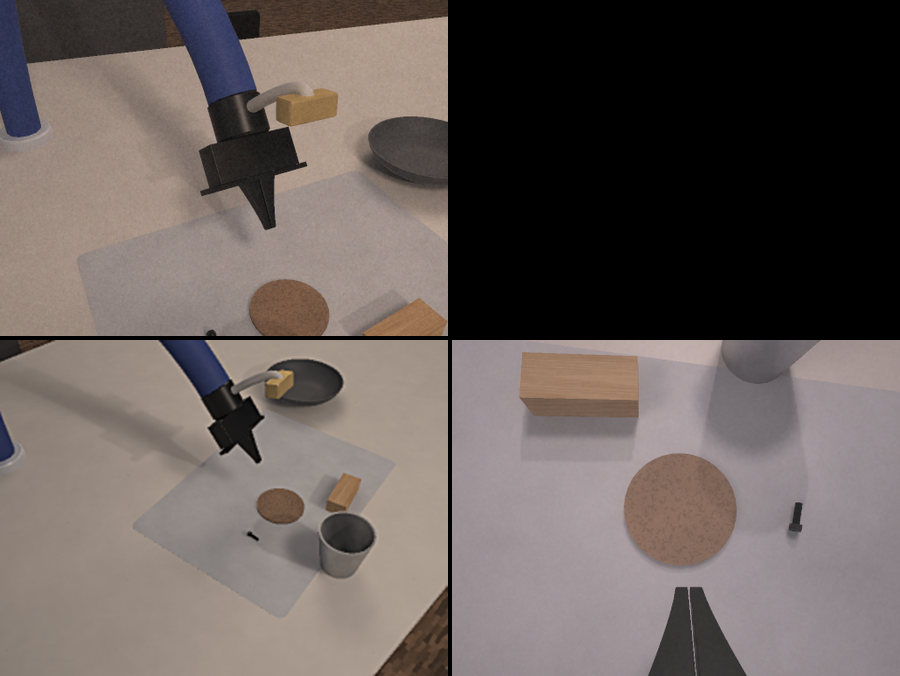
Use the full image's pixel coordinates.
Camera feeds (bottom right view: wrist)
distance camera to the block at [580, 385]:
20.2 centimetres
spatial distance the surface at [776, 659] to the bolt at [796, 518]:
10.8 centimetres
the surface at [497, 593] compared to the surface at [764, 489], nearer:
the surface at [497, 593]
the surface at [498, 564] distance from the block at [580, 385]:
14.4 centimetres
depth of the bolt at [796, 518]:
22.6 centimetres
